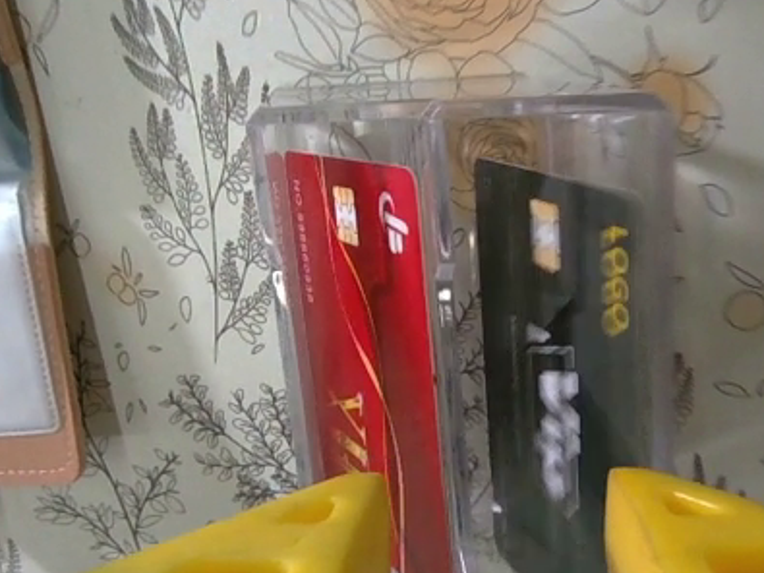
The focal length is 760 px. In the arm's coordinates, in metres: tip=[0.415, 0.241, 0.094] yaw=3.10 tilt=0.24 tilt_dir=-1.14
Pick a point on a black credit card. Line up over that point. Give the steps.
Black credit card: pixel (571, 355)
Spot straight below the gripper: (521, 368)
Offset right in the image ≈ 0.009 m
Offset up in the image ≈ 0.006 m
Image right, in the arm's axes = (cos(yaw), sin(yaw)) = (cos(3.10), sin(3.10)) = (-0.999, 0.042)
Image up, in the arm's axes = (-sin(yaw), cos(yaw)) = (-0.042, -0.999)
Move = offset right × image right + offset up × image up = 0.009 × (-0.999, 0.042) + 0.006 × (-0.042, -0.999) = (-0.009, -0.006) m
Goal = tip + move = (0.415, 0.241) + (-0.009, -0.006) = (0.406, 0.235) m
Distance to move = √((-0.009)² + (-0.006)²) = 0.011 m
Lined up already (within 0.02 m)? 0.011 < 0.02, so yes
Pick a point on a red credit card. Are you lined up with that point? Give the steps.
Red credit card: pixel (358, 335)
Spot straight below the gripper: (521, 368)
Offset right in the image ≈ -0.033 m
Offset up in the image ≈ 0.001 m
Image right, in the arm's axes = (cos(yaw), sin(yaw)) = (cos(3.10), sin(3.10)) = (-0.999, 0.042)
Image up, in the arm's axes = (-sin(yaw), cos(yaw)) = (-0.042, -0.999)
Move = offset right × image right + offset up × image up = -0.033 × (-0.999, 0.042) + 0.001 × (-0.042, -0.999) = (0.033, -0.002) m
Goal = tip + move = (0.415, 0.241) + (0.033, -0.002) = (0.448, 0.239) m
Distance to move = √(0.033² + (-0.002)²) = 0.033 m
Lined up (within 0.02 m)? 0.033 ≥ 0.02, so no
